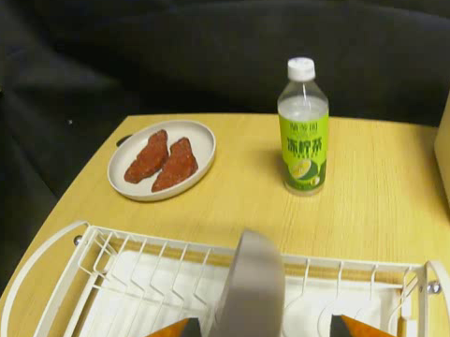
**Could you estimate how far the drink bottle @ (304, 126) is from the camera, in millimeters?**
About 327 mm.

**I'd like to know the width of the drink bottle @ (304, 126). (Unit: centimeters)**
About 5.5 cm.

